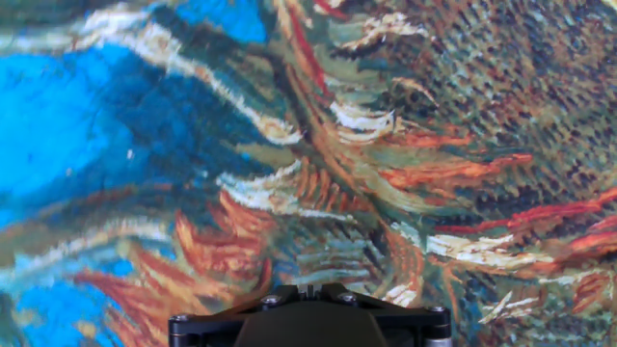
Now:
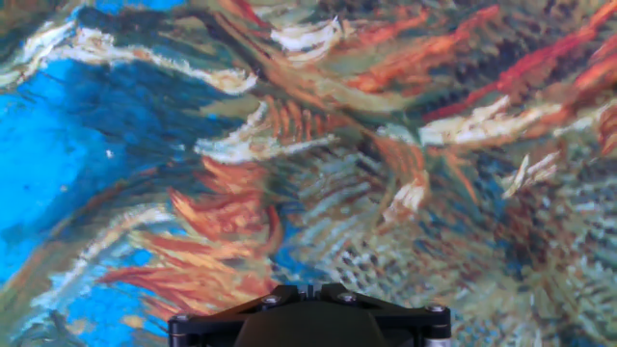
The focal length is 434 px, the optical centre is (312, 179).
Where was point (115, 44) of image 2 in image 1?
[179, 53]
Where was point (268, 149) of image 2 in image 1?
[285, 206]
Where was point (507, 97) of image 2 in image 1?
[512, 237]
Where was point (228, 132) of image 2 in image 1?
[255, 176]
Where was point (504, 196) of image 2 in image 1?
[480, 321]
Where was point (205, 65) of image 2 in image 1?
[259, 107]
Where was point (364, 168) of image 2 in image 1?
[369, 256]
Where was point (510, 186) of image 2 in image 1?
[488, 314]
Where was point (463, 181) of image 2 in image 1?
[450, 297]
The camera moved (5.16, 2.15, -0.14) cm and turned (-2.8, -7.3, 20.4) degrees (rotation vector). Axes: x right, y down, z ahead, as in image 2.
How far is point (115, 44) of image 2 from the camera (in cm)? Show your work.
In image 1: (179, 53)
Lens distortion: small
Corrected for the turn = (179, 53) rotated by (2.8, 7.3, -20.4) degrees = (197, 79)
Shift in x = 197 - 115 = 82 px
Pixels from centre = 197 - 312 = -115 px
Depth = (focal length * move right - pixels from centre * move ahead) / shift = (434 * 5.16 - (-115) * (-0.14)) / 82 = (2239.44 - 16.1) / 82 = 2223.34 / 82 = 27.1 cm
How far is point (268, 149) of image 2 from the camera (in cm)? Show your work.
In image 1: (285, 206)
Lens distortion: small
Corrected for the turn = (285, 206) rotated by (2.8, 7.3, -20.4) degrees = (347, 183)
Shift in x = 347 - 268 = 79 px
Pixels from centre = 347 - 312 = 35 px
Depth = (focal length * move right - pixels from centre * move ahead) / shift = (434 * 5.16 - 35 * (-0.14)) / 79 = (2239.44 - (-4.9)) / 79 = 2244.34 / 79 = 28.4 cm
